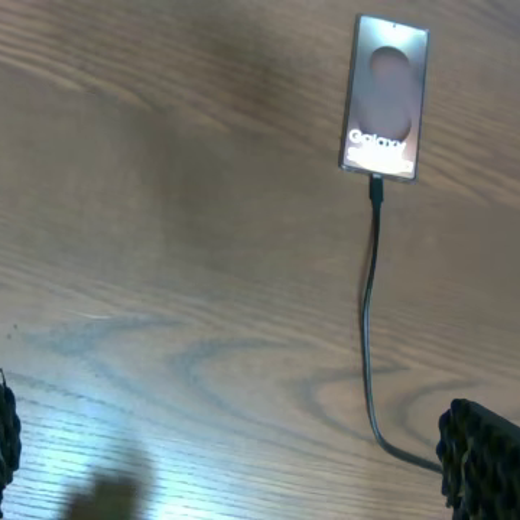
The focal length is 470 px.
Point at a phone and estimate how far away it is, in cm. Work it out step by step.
Position in the image: (383, 113)
Edge pixels: (347, 93), (421, 102)
Apparent span = sqrt((421 - 347)**2 + (102 - 93)**2) = 75 px
Actual span ~ 7.7 cm
Depth = focal length * actual span / apparent span = 470 * 7.7 / 75 = 48.3 cm
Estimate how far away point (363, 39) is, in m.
0.462
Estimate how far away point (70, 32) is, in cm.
41.9
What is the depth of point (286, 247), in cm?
43.2
